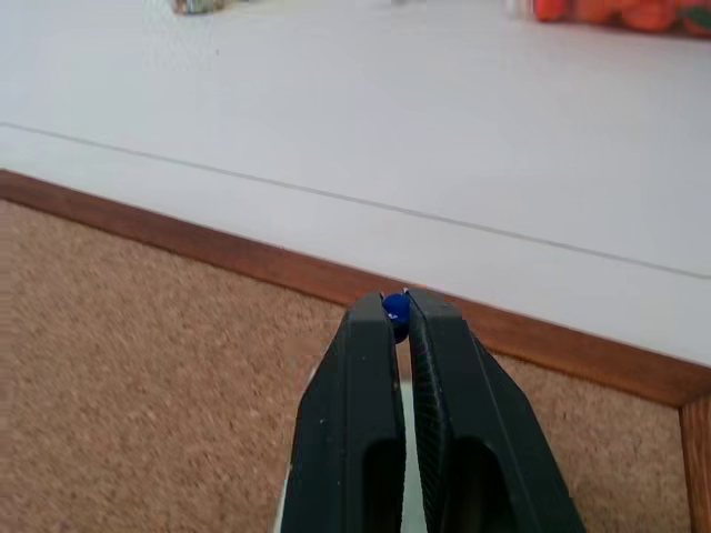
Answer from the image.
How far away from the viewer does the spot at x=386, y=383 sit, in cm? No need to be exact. 7cm.
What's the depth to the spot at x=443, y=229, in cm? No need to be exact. 20cm.
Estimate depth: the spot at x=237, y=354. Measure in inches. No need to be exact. 6in.
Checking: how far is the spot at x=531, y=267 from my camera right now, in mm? 185mm.
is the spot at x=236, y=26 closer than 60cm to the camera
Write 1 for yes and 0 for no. 1
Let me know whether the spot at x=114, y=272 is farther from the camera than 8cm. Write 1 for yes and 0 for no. 1
